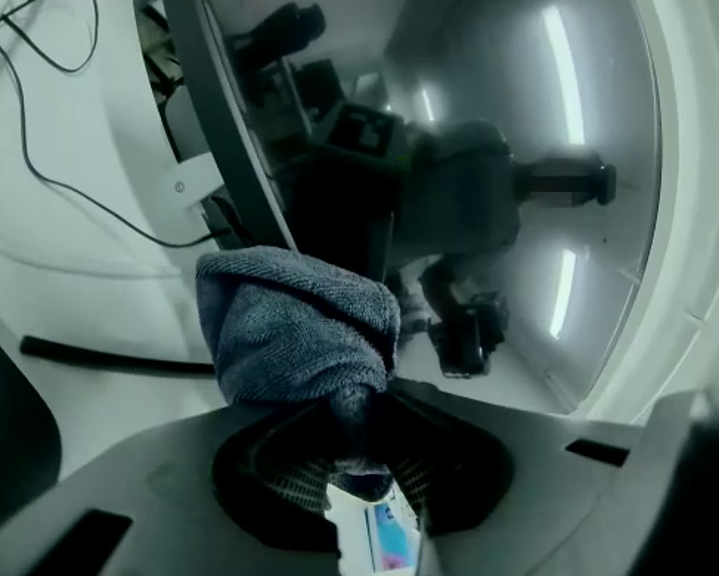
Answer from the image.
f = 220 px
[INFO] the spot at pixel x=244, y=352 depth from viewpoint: 0.090m.
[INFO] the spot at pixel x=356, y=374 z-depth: 0.087m.
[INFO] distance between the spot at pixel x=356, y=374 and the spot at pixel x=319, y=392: 0.016m.
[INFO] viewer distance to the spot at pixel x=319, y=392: 0.081m.
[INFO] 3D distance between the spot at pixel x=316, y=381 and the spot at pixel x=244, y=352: 0.036m.
